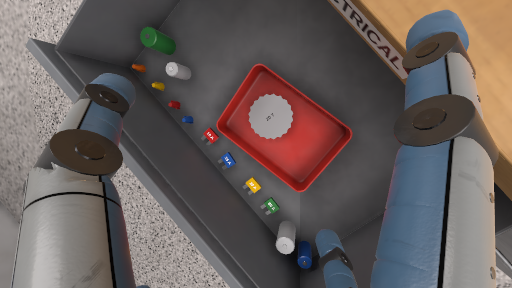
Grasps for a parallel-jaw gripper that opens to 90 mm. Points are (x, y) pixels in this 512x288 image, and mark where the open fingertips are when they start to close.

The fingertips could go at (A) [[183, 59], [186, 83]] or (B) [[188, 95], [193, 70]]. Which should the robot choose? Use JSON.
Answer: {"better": "A", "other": "slips"}

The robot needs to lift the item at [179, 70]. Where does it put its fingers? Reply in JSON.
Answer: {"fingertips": [[178, 84], [183, 59]]}

